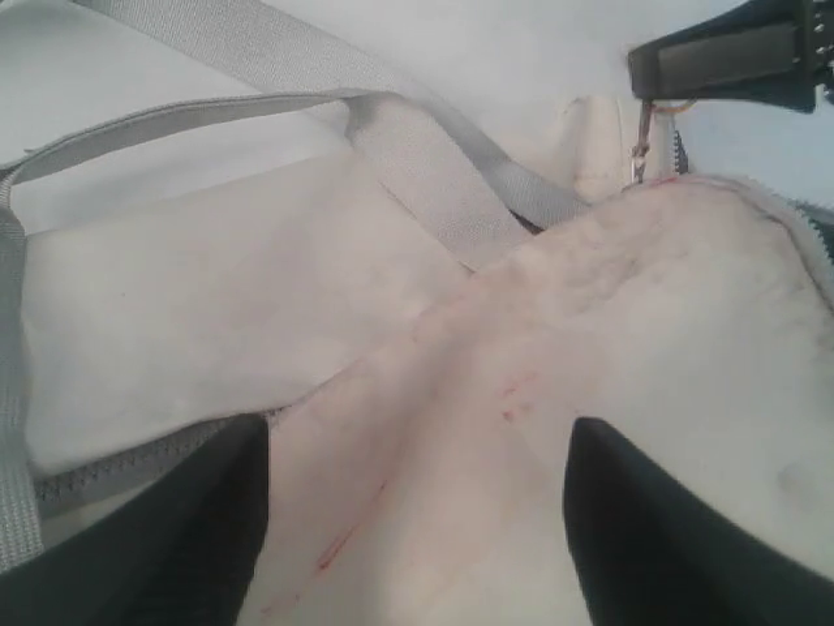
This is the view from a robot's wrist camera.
* **the wide grey webbing strap located at [248, 39] in-plane gripper correction:** 3.3 inches left, 2.9 inches up
* **the wide grey webbing strap located at [248, 39] depth value:** 12.6 inches
